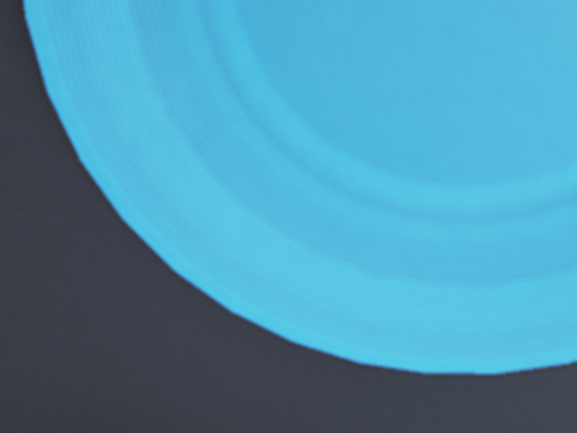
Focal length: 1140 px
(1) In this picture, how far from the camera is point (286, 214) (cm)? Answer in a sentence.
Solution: In this image, the depth of point (286, 214) is roughly 20.4 centimetres.
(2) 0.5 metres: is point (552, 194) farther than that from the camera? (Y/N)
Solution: N
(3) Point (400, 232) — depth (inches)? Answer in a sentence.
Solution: From where the picture was taken, point (400, 232) is about 8.2 inches away.
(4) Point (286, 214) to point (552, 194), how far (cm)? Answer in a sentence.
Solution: The estimated distance from point (552, 194) to point (286, 214) is 4.8 centimetres.
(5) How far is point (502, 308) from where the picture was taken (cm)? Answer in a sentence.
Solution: Seen from the camera, point (502, 308) lies at a depth of 20.8 centimetres.
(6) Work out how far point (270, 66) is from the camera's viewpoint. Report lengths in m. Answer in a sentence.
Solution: Along the camera's viewing axis, point (270, 66) is 0.199 metres out.
